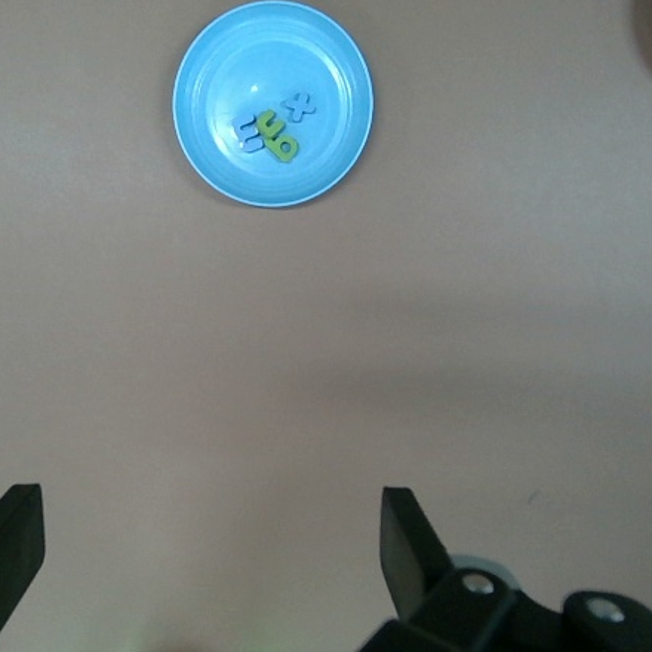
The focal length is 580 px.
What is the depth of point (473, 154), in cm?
59.8
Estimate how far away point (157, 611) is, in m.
0.68
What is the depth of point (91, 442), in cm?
65.2
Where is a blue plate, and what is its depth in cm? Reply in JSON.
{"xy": [273, 169], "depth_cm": 59.7}
